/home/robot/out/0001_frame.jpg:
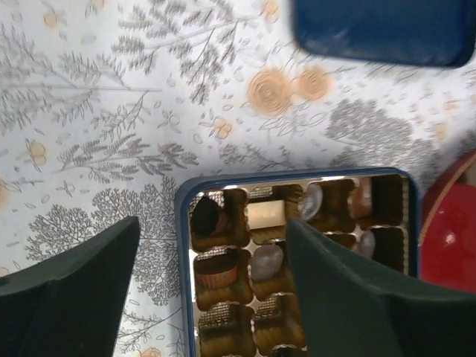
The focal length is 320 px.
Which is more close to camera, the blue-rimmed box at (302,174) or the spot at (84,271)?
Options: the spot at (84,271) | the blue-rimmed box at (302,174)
the spot at (84,271)
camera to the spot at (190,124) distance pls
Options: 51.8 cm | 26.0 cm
26.0 cm
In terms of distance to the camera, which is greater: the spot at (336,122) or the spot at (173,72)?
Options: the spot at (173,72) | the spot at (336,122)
the spot at (336,122)
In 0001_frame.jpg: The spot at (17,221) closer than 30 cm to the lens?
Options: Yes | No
Yes
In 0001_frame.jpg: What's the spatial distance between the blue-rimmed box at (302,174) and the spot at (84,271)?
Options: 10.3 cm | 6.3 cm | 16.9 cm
16.9 cm
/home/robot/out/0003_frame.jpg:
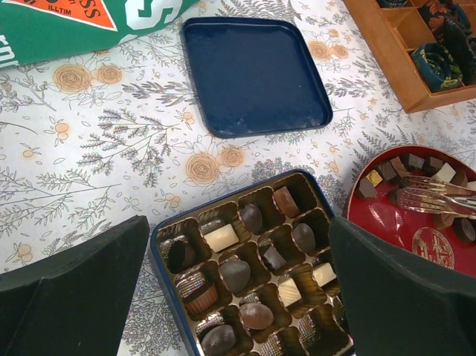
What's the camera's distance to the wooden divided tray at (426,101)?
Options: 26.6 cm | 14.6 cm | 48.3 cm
48.3 cm
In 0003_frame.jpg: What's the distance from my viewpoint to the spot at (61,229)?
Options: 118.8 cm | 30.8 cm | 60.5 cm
30.8 cm
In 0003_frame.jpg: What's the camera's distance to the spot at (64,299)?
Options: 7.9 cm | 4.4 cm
7.9 cm
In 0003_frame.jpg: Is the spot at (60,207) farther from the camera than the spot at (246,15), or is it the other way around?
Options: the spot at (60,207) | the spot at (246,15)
the spot at (246,15)
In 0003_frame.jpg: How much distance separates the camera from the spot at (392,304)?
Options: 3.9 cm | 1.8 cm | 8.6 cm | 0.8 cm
8.6 cm
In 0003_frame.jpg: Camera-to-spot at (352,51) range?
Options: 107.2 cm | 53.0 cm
53.0 cm
